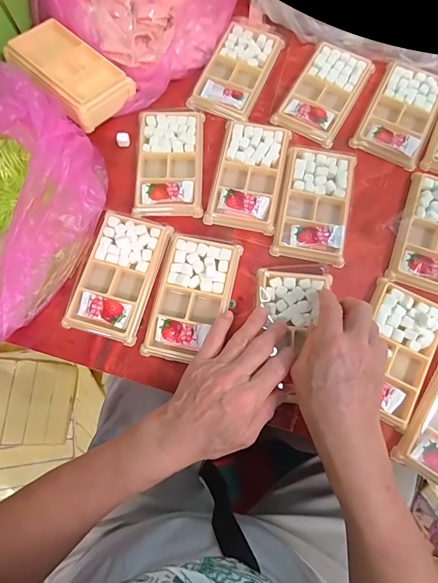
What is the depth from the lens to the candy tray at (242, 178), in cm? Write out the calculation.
Edge pixels: (256, 124), (237, 228)
Actual span across the view: about 12.5 cm
Span in the image = sqrt((256 - 237)^2 + (228 - 124)^2) = 106 px
Focal length: about 360 px
Distance from the camera = focal length * actual span / span in the image = 360 * 12.5 / 106 = 42.5 cm
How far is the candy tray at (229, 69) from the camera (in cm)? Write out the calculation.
Edge pixels: (267, 26), (222, 117)
Actual span across the view: about 13.2 cm
Span in the image = sqrt((267 - 222)^2 + (117 - 26)^2) = 102 px
Distance from the camera = focal length * actual span / span in the image = 360 * 13.2 / 102 = 46.6 cm
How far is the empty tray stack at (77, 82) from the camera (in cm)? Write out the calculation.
Edge pixels: (25, 31), (116, 113)
Actual span across the view: about 14.7 cm
Span in the image = sqrt((116 - 25)^2 + (113 - 31)^2) = 122 px
Distance from the camera = focal length * actual span / span in the image = 360 * 14.7 / 122 = 43.4 cm
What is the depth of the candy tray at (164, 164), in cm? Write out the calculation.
Edge pixels: (169, 111), (167, 216)
Actual span across the view: about 12.6 cm
Span in the image = sqrt((169 - 167)^2 + (216 - 111)^2) = 105 px
Distance from the camera = focal length * actual span / span in the image = 360 * 12.6 / 105 = 43.2 cm
